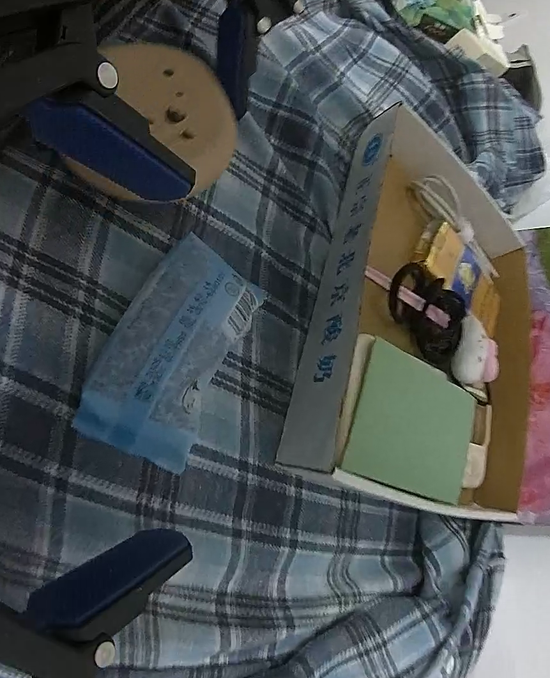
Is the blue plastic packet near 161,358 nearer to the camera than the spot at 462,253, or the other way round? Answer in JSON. {"estimate": "blue plastic packet near 161,358"}
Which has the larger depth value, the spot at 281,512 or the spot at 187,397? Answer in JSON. {"estimate": "spot at 281,512"}
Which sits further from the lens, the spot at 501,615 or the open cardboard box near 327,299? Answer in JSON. {"estimate": "spot at 501,615"}
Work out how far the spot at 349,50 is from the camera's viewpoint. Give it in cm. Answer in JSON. {"estimate_cm": 27.3}
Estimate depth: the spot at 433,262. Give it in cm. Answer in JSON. {"estimate_cm": 23.7}
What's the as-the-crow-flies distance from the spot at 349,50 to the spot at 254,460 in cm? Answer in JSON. {"estimate_cm": 33.4}
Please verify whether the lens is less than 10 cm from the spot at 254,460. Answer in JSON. {"estimate": false}
